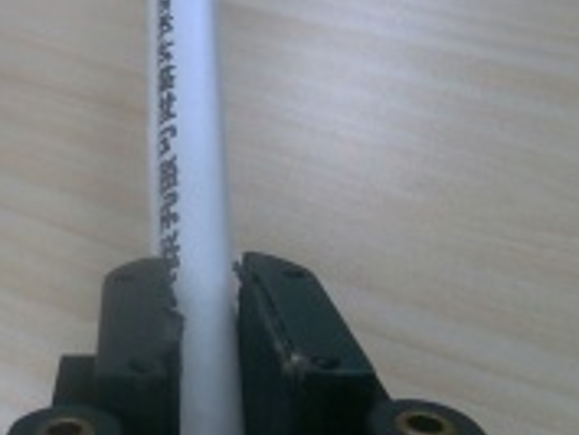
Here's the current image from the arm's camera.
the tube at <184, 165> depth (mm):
126
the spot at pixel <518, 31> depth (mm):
253
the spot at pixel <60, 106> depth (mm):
203
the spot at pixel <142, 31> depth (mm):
232
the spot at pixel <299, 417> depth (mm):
77
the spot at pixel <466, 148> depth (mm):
212
